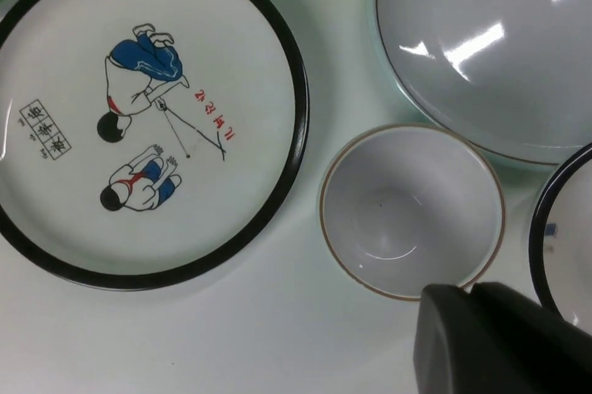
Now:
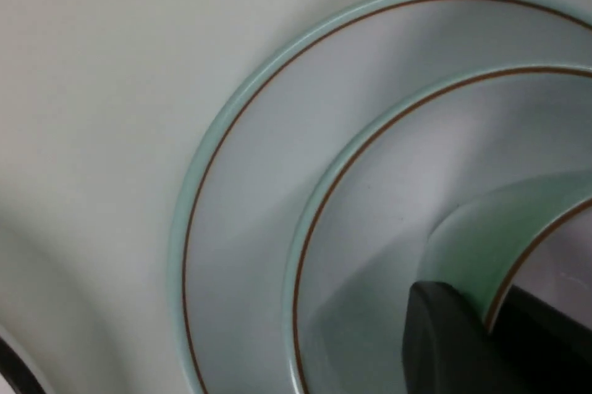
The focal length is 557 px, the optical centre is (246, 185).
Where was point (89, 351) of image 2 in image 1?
[305, 40]
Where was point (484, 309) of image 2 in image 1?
on the gripper
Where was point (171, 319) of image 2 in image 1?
[355, 24]
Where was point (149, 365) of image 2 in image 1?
[339, 51]
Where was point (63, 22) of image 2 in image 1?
out of view
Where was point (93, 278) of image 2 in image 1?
[312, 0]
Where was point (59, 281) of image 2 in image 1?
[293, 0]
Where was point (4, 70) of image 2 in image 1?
out of view
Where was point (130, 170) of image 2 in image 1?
out of view
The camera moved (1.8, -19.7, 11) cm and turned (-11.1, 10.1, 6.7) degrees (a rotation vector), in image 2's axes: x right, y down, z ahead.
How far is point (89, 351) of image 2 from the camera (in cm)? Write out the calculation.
In image 1: (305, 40)
Lens distortion: small
With the camera's turn undone = (305, 40) rotated by (11.1, -10.1, -6.7) degrees = (182, -83)
Disparity in y = -83 - 351 = -434 px
Pixels from centre = -83 - 185 = -268 px
Depth = (focal length · move down - pixels from centre · move ahead) / disparity = (557 · (-19.7) - (-268) · 11) / (-434) = (-10972.9 - (-2948)) / (-434) = -8024.9 / (-434) = 18.5 cm
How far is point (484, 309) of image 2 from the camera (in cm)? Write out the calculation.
In image 1: it moves with the camera, so can't triangulate
Depth by eye ≈ 10.4 cm
